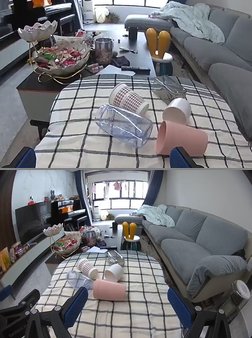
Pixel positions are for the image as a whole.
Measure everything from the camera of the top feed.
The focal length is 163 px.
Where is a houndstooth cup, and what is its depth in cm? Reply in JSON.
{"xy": [128, 98], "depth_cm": 41.2}
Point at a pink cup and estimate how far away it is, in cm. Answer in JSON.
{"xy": [182, 141], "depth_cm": 28.9}
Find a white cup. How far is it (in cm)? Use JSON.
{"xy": [177, 110], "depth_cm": 36.1}
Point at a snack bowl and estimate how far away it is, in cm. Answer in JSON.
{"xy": [62, 58], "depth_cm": 76.4}
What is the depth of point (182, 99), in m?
0.391
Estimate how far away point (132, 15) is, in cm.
265.6
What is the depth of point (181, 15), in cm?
201.9
